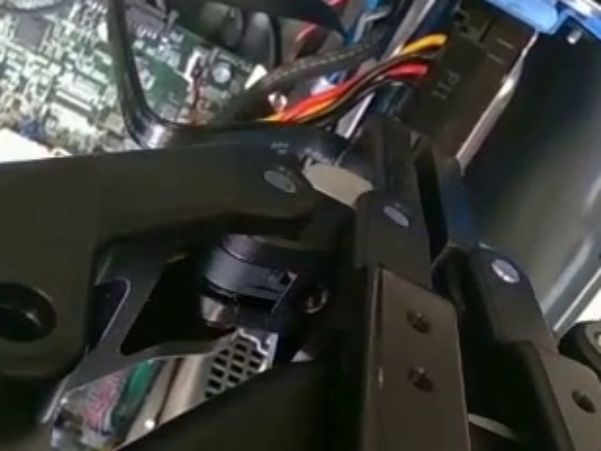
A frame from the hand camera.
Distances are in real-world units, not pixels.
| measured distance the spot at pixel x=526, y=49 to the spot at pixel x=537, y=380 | 9.6 centimeters |
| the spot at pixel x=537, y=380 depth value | 9.3 centimeters |
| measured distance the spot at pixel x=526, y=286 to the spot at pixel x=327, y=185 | 3.6 centimeters |
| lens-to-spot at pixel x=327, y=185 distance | 12.3 centimeters |
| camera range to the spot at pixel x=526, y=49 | 16.7 centimeters |
